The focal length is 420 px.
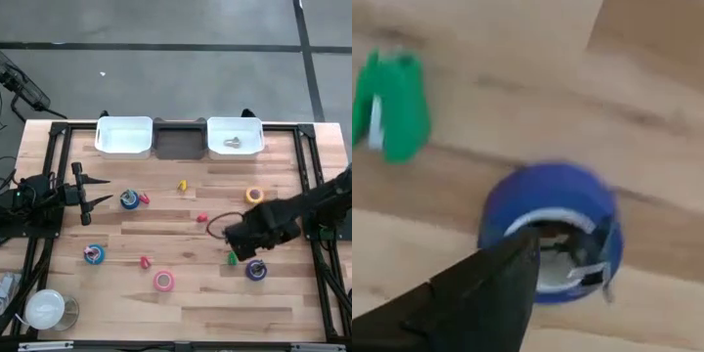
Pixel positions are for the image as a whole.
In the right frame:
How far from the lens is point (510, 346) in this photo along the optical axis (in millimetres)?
91

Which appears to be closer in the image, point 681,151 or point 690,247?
point 681,151

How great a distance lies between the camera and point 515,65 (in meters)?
0.17

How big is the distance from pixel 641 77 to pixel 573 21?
1.35 inches

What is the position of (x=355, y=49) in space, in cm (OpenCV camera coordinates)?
(-6.0, -4.6, 17.1)

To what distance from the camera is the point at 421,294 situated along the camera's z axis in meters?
0.07

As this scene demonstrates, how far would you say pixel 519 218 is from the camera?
0.17m

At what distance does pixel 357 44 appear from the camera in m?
0.17

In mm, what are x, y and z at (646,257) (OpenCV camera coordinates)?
(61, 43, 212)

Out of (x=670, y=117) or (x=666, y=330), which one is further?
(x=666, y=330)

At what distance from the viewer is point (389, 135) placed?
16.8 cm

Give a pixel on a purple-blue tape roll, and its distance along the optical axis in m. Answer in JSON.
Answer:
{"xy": [549, 248], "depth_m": 0.172}

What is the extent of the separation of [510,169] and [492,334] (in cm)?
11.4

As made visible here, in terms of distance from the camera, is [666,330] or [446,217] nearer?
[446,217]

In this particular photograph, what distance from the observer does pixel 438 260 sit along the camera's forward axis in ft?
0.72

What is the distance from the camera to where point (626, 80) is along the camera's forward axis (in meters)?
0.17

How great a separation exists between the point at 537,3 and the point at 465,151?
0.223 feet

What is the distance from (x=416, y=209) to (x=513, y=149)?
0.05 m
